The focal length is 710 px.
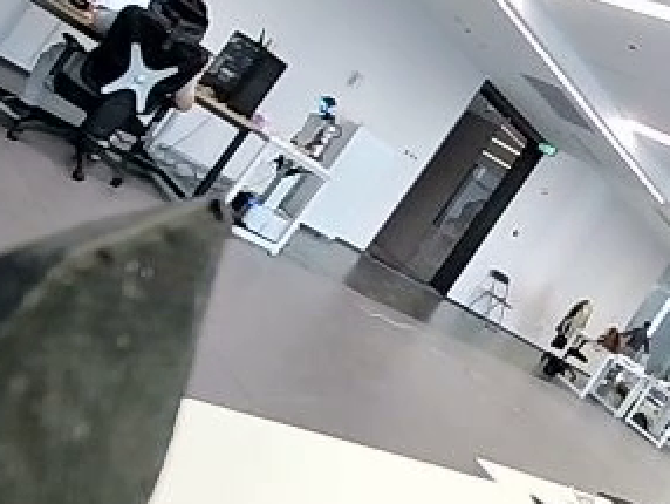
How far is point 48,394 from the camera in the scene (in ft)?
0.210

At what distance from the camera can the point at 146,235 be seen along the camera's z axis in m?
0.078

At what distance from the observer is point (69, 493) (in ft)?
0.218

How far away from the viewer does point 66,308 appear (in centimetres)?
6.6

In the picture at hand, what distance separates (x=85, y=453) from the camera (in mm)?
68

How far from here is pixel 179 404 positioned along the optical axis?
0.089m

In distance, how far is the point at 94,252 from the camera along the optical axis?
71 mm

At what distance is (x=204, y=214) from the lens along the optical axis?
91 millimetres

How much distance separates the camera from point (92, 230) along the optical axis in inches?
3.00
